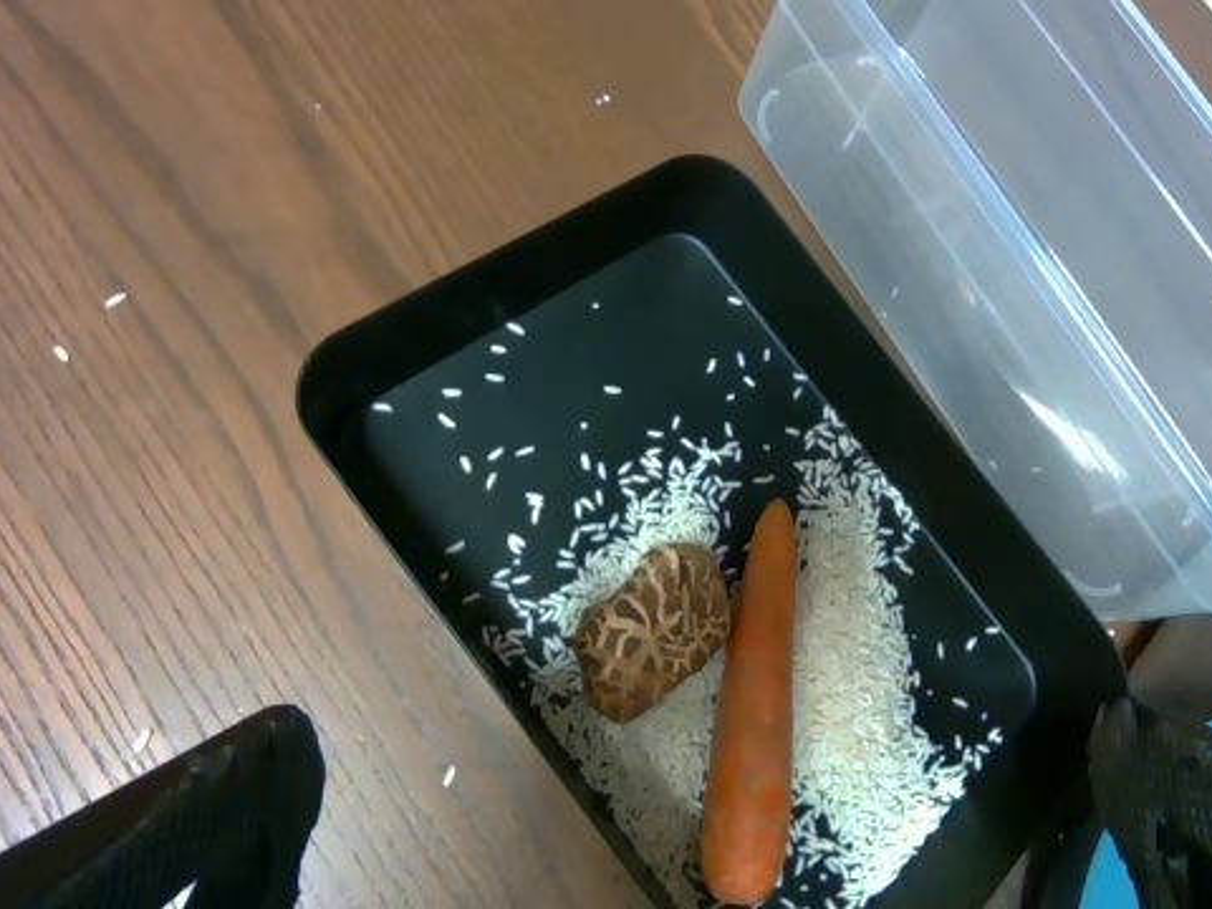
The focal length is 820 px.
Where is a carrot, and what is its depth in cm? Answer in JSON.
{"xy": [751, 748], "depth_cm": 26.9}
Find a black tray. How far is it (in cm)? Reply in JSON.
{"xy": [680, 243], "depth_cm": 34.7}
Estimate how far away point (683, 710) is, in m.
0.288
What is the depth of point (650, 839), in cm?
27.4
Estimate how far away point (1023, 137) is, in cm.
39.9
